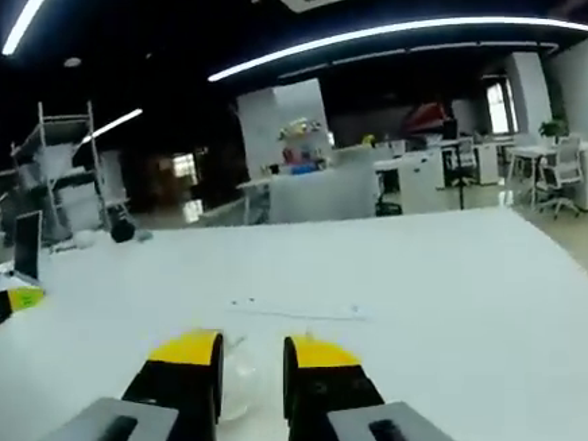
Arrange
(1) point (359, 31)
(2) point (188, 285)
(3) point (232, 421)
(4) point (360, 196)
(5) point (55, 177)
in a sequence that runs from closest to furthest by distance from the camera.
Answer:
(3) point (232, 421) → (2) point (188, 285) → (4) point (360, 196) → (5) point (55, 177) → (1) point (359, 31)

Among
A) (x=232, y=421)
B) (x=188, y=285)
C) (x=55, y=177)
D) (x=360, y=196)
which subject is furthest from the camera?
(x=55, y=177)

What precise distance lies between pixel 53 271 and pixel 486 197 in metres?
4.904

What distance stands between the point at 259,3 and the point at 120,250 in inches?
102.05

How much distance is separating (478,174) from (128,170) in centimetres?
659.7

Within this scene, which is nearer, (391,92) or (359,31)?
(359,31)

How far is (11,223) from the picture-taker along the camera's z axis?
11.189 ft

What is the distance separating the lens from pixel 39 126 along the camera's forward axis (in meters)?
1.686

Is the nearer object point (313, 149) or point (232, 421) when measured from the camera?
point (232, 421)

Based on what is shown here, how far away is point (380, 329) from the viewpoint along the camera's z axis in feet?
1.250

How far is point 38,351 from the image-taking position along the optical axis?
1.077 feet

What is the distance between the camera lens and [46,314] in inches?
18.63

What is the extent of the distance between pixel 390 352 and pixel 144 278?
0.655 metres

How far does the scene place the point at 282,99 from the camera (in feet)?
13.258

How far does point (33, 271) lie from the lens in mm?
616

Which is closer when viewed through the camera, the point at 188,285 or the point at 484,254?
the point at 484,254

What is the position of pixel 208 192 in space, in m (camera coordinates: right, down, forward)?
(-1.697, -0.560, 5.461)

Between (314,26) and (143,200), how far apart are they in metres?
4.388

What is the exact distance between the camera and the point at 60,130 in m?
2.087

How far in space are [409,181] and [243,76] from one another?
11.071 feet

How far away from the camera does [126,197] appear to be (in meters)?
4.847

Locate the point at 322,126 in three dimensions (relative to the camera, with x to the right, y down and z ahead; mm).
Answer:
(441, -1342, 3919)

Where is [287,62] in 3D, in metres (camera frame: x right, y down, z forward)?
(-0.029, -2.669, 4.310)
